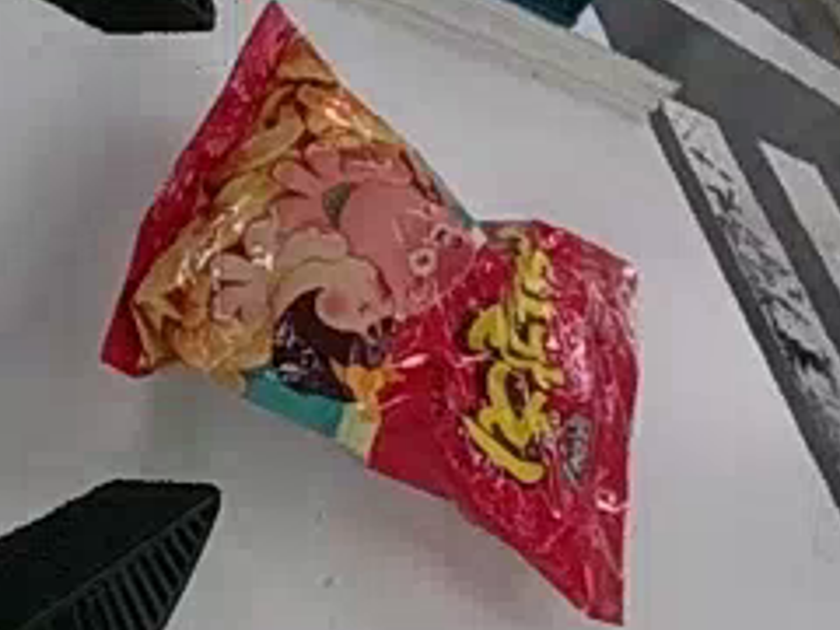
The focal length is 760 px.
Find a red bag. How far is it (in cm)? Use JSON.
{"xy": [414, 327], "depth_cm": 26.9}
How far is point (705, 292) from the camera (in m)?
0.57
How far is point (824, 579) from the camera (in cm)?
45.8
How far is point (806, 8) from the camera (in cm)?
607.2
